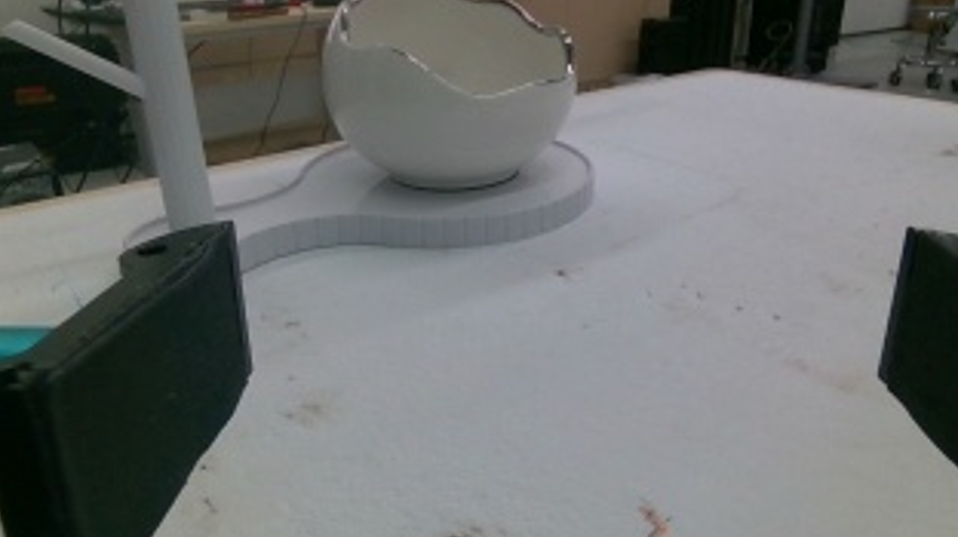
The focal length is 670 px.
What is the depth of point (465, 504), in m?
0.172
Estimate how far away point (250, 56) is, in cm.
186.2
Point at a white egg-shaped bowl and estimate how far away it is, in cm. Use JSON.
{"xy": [449, 118], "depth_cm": 31.0}
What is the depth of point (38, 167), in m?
1.421
